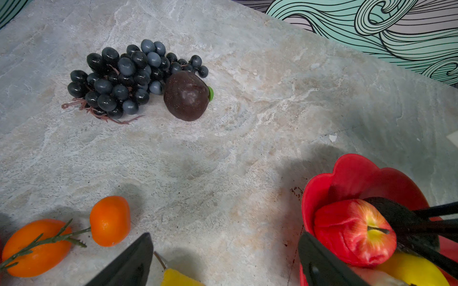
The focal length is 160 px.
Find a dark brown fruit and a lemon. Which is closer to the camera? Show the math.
Dark brown fruit: pixel (186, 94), depth ~ 20.0 cm
Lemon: pixel (408, 267), depth ~ 16.4 cm
Comparison: 16.4 < 20.0
Closer to the camera: lemon
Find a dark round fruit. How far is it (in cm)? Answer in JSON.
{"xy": [129, 104], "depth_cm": 20.4}
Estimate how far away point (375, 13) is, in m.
0.414
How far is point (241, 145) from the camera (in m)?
0.254
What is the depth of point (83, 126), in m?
0.208
